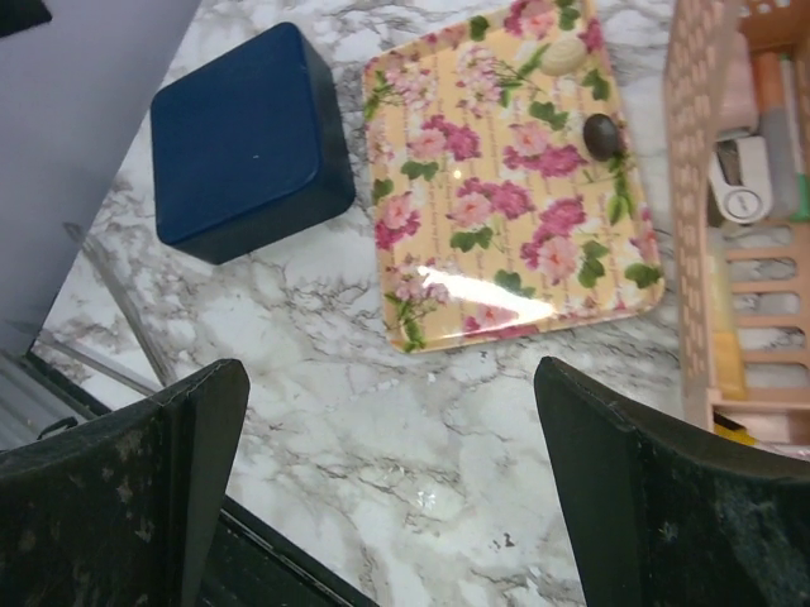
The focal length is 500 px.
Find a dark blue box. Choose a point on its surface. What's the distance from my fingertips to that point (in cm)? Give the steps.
Where the fingertips would meet: at (389, 372), depth ≈ 14.9 cm
Dark blue box: at (251, 154), depth ≈ 44.4 cm
Ahead = object depth − fingertip depth = 44.4 − 14.9 = 29.5 cm
Right of the fingertips ≈ -13.6 cm
Down from the fingertips ≈ -15.6 cm
Straight-line distance = √(ahead² + right² + down²) = √(29.5² + (-13.6)² + (-15.6)²) = 36.0 cm
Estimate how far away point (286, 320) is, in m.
0.469
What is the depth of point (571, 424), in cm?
11.7
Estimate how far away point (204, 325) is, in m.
0.505
